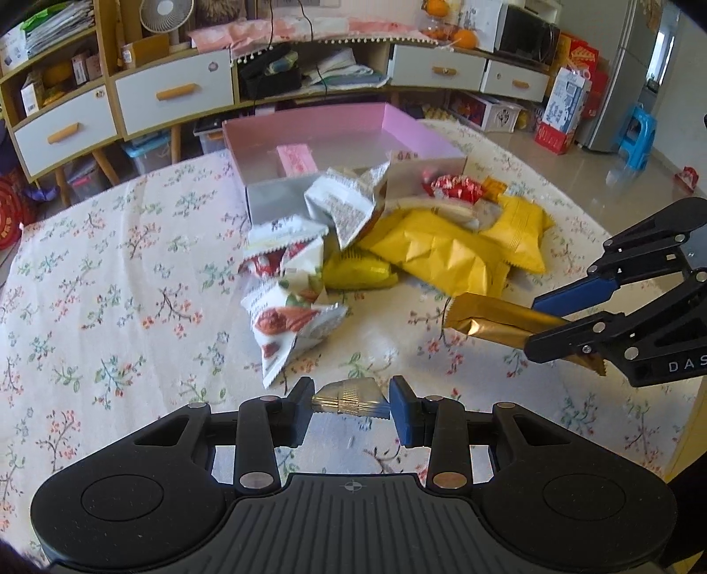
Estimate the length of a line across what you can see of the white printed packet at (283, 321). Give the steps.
Real size ~ 5.2 cm
Opposite edges: (256, 289), (308, 350)
Size in pixels = sqrt((308 - 256)**2 + (350 - 289)**2) = 80 px
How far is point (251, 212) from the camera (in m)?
0.29
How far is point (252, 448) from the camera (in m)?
0.07
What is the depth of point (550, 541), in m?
0.04
